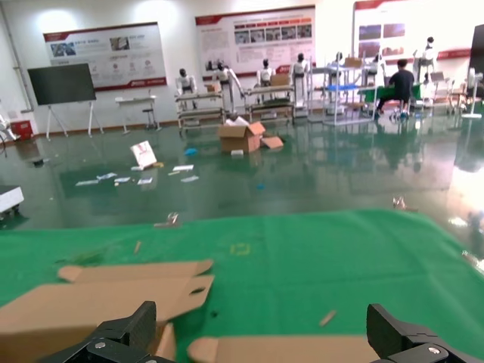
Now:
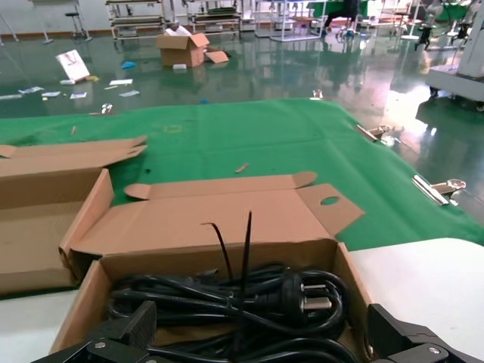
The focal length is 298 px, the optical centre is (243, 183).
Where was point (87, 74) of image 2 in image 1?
[154, 161]
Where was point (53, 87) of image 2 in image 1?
[124, 172]
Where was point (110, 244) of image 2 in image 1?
out of view
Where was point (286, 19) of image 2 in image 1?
[338, 105]
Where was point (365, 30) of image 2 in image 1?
[420, 111]
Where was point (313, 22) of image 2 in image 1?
[365, 106]
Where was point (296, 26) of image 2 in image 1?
[347, 110]
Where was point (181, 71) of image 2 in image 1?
[238, 156]
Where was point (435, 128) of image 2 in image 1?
out of view
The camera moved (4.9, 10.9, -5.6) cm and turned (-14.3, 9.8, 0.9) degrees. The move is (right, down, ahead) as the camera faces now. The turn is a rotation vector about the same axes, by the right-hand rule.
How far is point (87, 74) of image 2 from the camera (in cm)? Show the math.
Match in image 1: (154, 161)
Lens distortion: small
Corrected for the turn = (154, 161) rotated by (14.3, -9.8, -0.9) degrees = (87, 80)
Shift in y = 80 − 74 = 6 px, too small to triangulate
Depth by eye ≈ 368.2 cm
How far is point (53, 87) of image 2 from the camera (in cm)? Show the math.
Match in image 1: (124, 172)
Lens distortion: small
Corrected for the turn = (124, 172) rotated by (14.3, -9.8, -0.9) degrees = (52, 93)
Shift in y = 93 − 87 = 6 px, too small to triangulate
Depth by eye ≈ 345.3 cm
